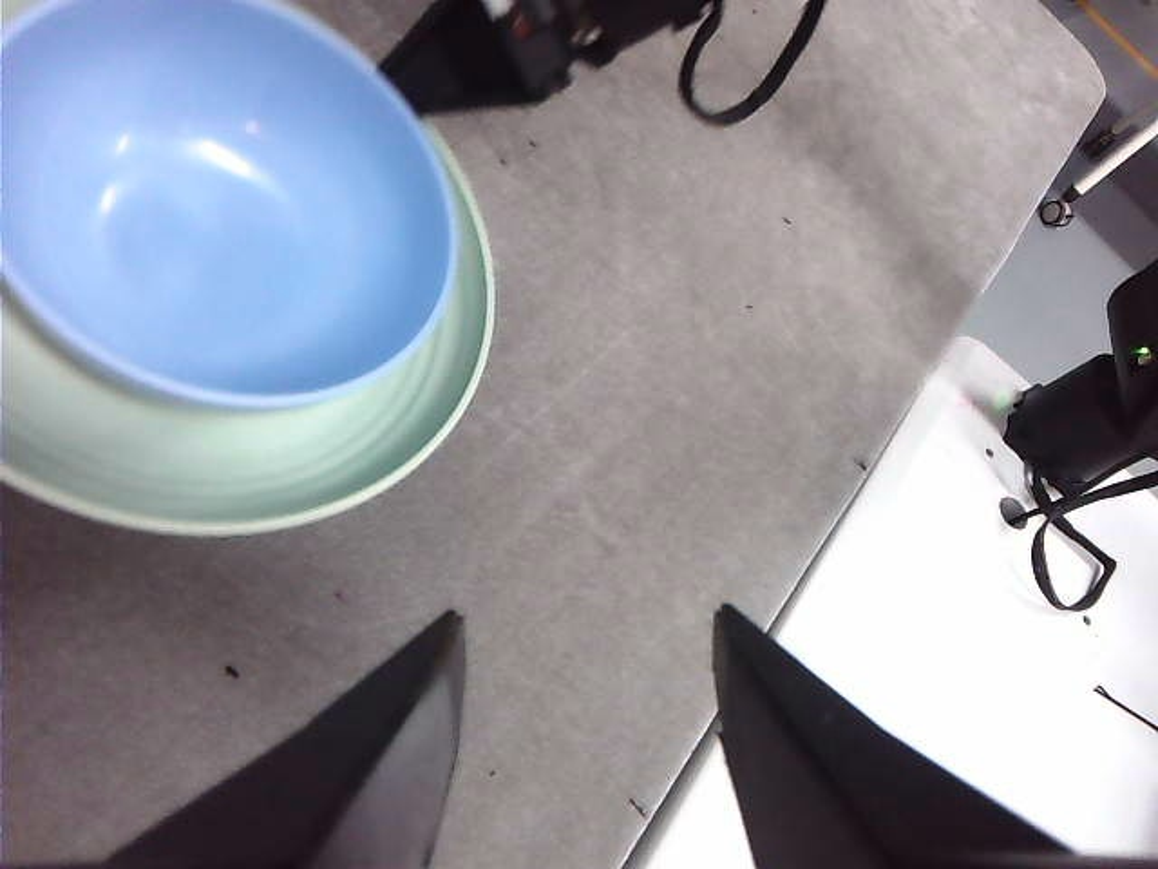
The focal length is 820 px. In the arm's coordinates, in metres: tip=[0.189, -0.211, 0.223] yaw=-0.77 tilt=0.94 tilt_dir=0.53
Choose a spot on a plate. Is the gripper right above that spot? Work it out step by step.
Plate: at (105, 451)
Going straight down, the gripper lands at: (398, 800)
Gap right in the picture ≈ -0.107 m
Gap up in the picture ≈ 0.089 m
Picture right, in the arm's axes = (cos(yaw), sin(yaw)) = (cos(-0.77), sin(-0.77)) = (0.718, -0.696)
Picture up, in the arm's axes = (-sin(yaw), cos(yaw)) = (0.696, 0.718)
Move = gap right × picture right + gap up × picture up = -0.107 × (0.718, -0.696) + 0.089 × (0.696, 0.718) = (-0.015, 0.138) m
Target = tip + move = (0.189, -0.211) + (-0.015, 0.138) = (0.174, -0.073) m
Length of the move = √((-0.015)² + 0.138²) = 0.139 m
Lined up (within 0.02 m)? 0.139 ≥ 0.02, so no
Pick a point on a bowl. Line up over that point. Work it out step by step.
Bowl: at (227, 209)
Going straight down, the gripper lands at: (398, 800)
Gap right in the picture ≈ -0.091 m
Gap up in the picture ≈ 0.183 m
Picture right, in the arm's axes = (cos(yaw), sin(yaw)) = (cos(-0.77), sin(-0.77)) = (0.718, -0.696)
Picture up, in the arm's axes = (-sin(yaw), cos(yaw)) = (0.696, 0.718)
Move = gap right × picture right + gap up × picture up = -0.091 × (0.718, -0.696) + 0.183 × (0.696, 0.718) = (0.062, 0.195) m
Target = tip + move = (0.189, -0.211) + (0.062, 0.195) = (0.251, -0.016) m
Length of the move = √(0.062² + 0.195²) = 0.205 m
Lined up to begin with (within 0.02 m)? 0.205 ≥ 0.02, so no
